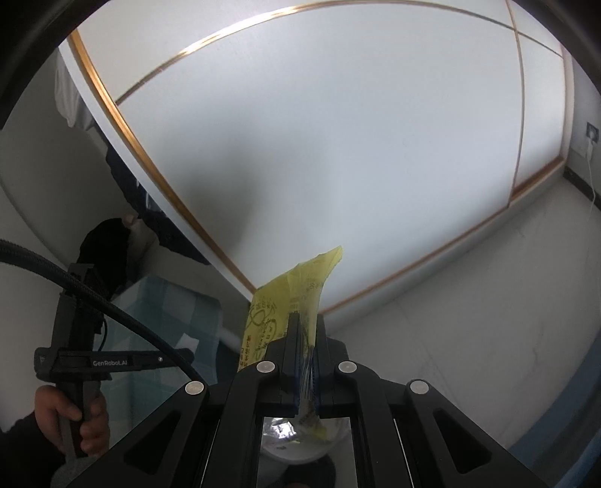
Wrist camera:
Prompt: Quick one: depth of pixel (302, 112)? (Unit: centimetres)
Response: 24.7 centimeters.

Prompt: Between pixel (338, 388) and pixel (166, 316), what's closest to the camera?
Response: Pixel (338, 388).

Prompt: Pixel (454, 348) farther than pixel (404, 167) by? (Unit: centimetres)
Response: 14.0 centimeters.

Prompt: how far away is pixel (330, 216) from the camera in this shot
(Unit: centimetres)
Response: 37.6 centimeters.

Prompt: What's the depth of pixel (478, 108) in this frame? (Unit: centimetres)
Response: 28.7 centimeters.

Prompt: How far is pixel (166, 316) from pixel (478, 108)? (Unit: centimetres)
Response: 74.9 centimeters.

